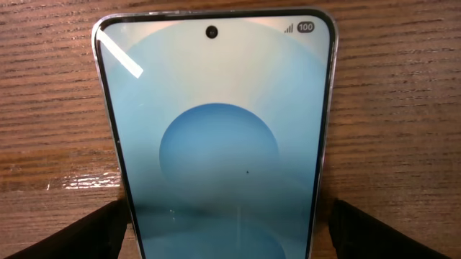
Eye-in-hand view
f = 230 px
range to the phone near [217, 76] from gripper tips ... 0.05 meters
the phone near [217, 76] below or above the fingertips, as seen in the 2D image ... above
